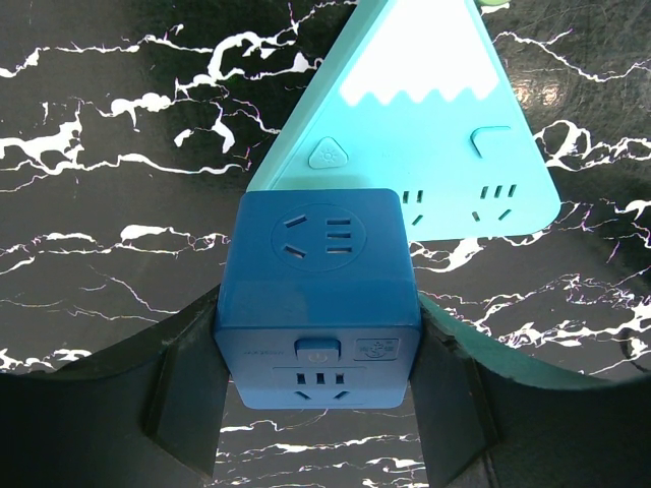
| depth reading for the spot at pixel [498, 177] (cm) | 17.1 |
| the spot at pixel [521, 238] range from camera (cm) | 23.4 |
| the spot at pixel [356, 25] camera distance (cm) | 14.2 |
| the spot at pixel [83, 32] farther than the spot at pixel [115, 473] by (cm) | 10.1 |
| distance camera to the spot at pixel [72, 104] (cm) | 18.3 |
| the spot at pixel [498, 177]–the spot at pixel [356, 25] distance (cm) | 8.6 |
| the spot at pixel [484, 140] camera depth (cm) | 15.7 |
